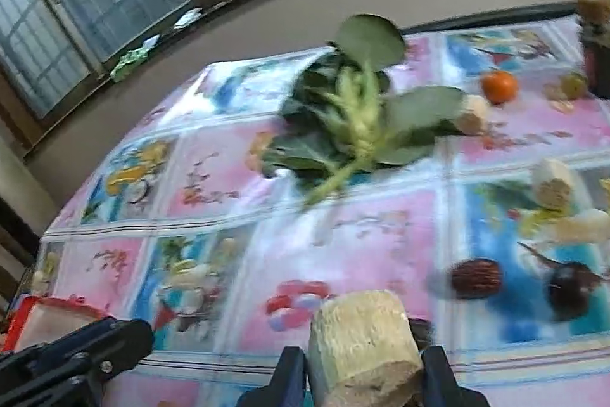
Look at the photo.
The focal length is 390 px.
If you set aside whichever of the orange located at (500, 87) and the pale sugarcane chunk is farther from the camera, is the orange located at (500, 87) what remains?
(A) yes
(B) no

(B) no

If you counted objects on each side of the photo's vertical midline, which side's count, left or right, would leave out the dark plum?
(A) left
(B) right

(A) left

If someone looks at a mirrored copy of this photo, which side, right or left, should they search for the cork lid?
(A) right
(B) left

(B) left

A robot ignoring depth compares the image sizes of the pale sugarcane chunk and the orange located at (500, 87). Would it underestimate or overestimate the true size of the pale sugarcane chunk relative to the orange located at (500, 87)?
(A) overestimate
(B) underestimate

(A) overestimate

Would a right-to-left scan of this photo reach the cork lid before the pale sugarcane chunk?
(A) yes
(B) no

(A) yes

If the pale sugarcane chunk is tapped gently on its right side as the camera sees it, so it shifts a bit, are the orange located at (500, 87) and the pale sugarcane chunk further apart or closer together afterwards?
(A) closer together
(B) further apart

(B) further apart

